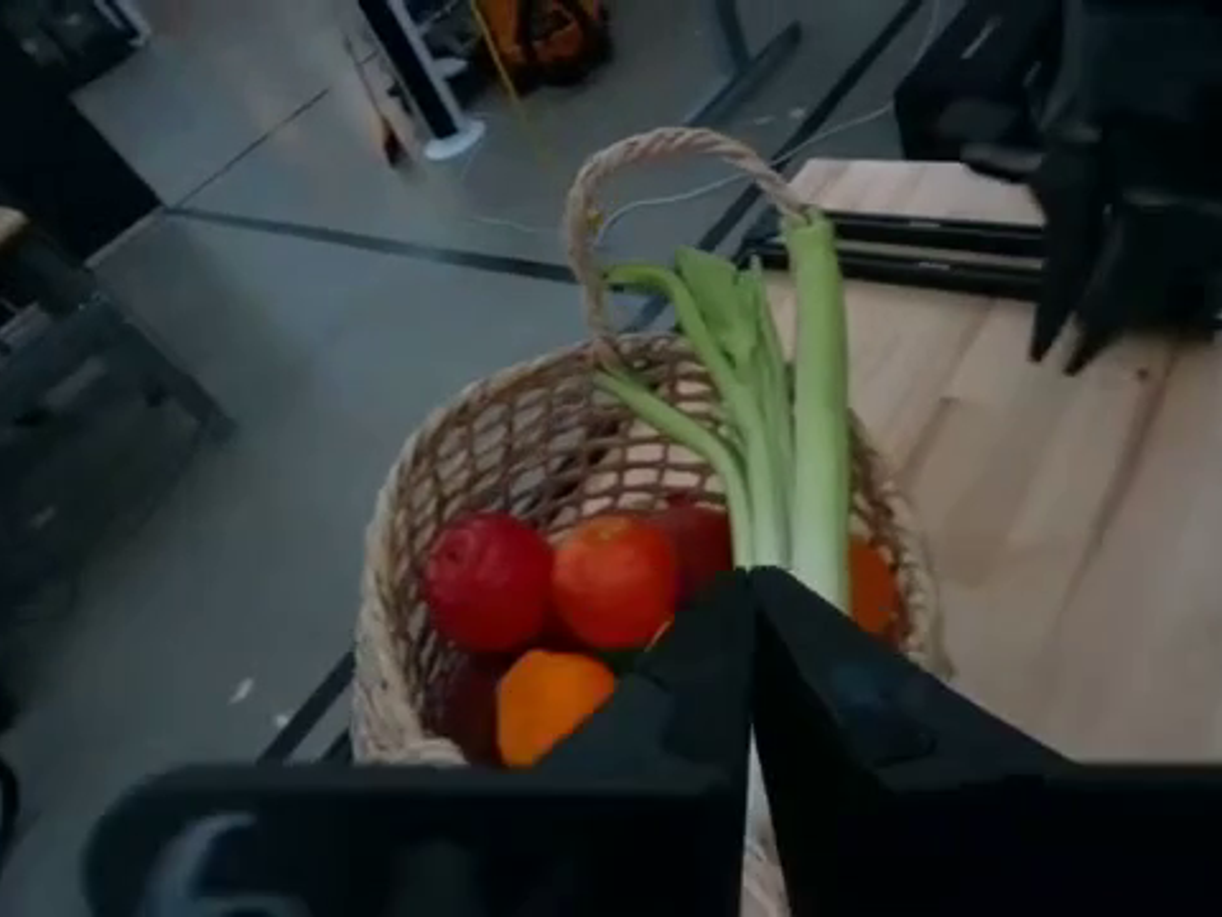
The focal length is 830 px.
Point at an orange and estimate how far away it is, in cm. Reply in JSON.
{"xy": [558, 686], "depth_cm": 44.3}
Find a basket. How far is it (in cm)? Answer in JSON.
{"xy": [535, 449], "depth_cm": 51.6}
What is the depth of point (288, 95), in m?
4.374
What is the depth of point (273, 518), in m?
2.261
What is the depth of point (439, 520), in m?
0.497
